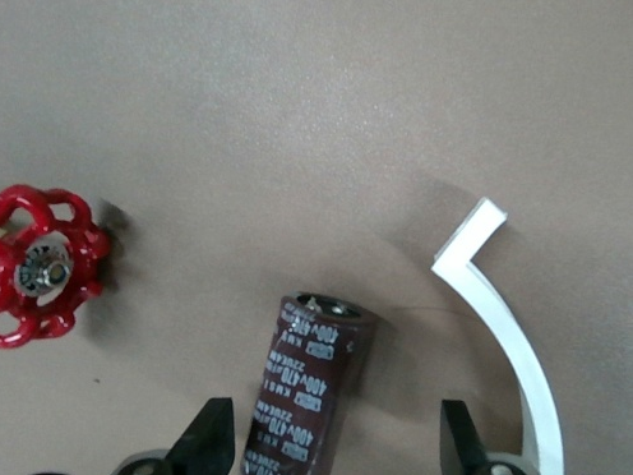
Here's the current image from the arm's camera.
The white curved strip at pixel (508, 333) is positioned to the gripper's right.
